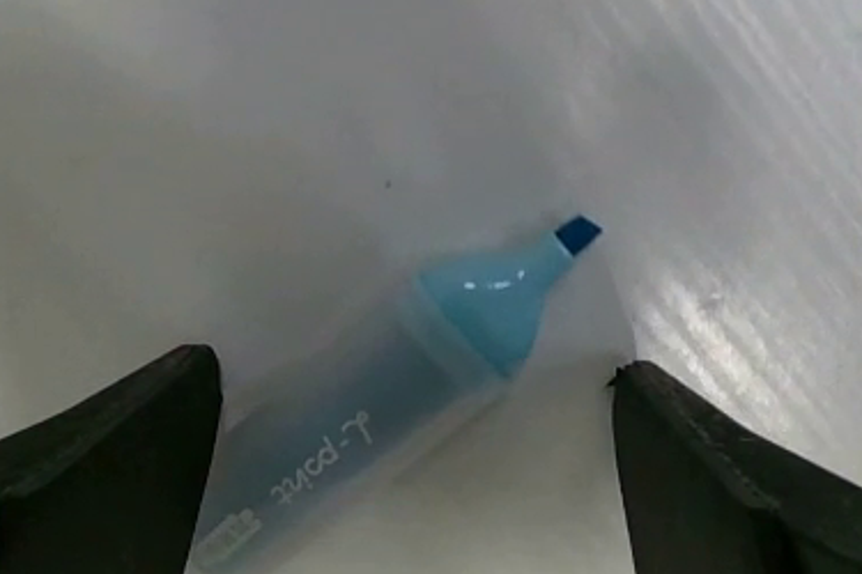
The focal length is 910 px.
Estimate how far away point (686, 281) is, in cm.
14.8
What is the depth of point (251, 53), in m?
0.137
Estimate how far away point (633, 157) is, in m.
0.142
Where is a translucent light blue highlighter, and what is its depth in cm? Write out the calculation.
Position in the image: (431, 352)
Opposite edges: (347, 333), (433, 438)
Size in the image = sqrt((433 - 347)^2 + (438 - 333)^2) = 136 px
Physical size ≈ 2.3 cm
Distance from the camera = focal length * physical size / size in the image = 910 * 2.3 / 136 = 15.4 cm
